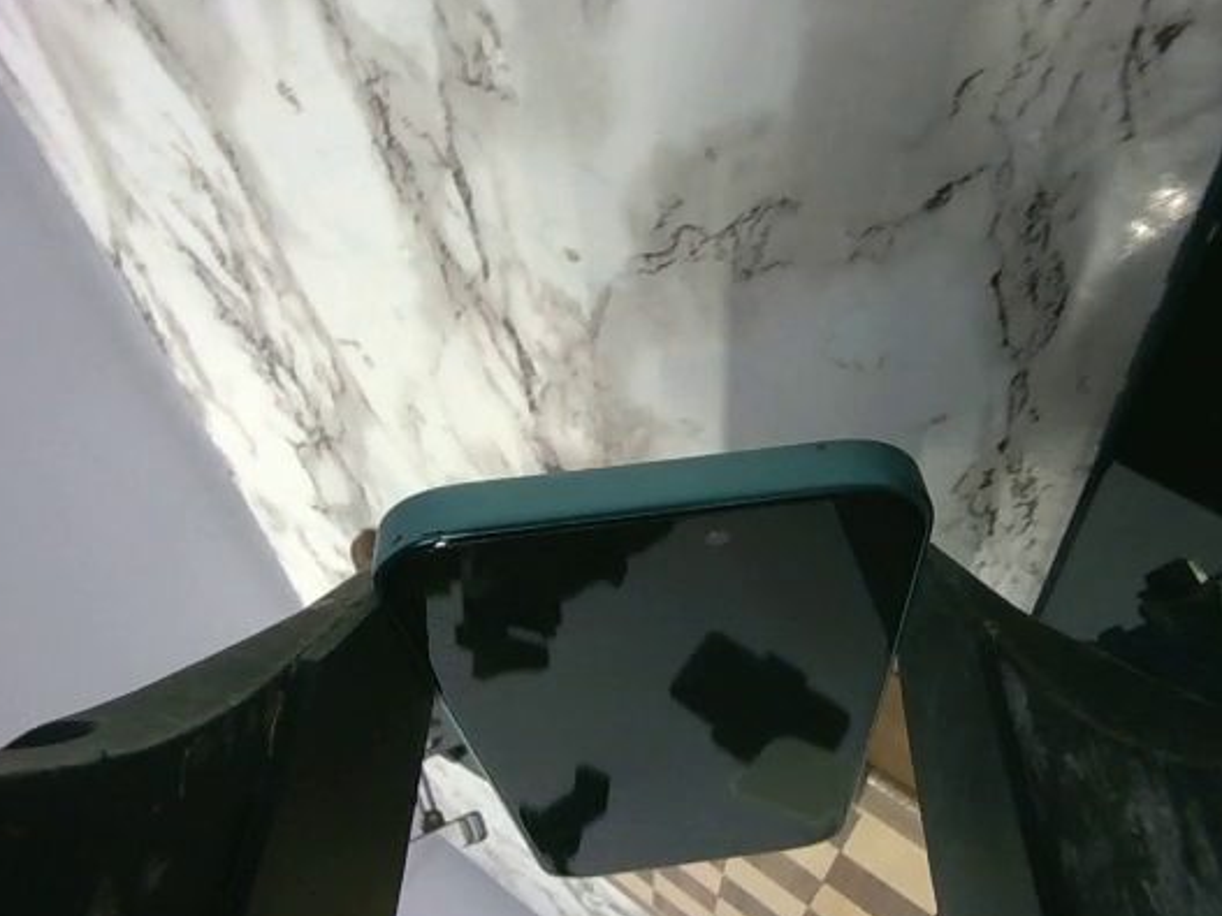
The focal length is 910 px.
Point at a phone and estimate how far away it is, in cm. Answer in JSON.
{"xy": [655, 641], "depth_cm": 12.6}
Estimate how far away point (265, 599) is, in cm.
57.1
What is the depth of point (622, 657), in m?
0.13
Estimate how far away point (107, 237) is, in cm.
34.9
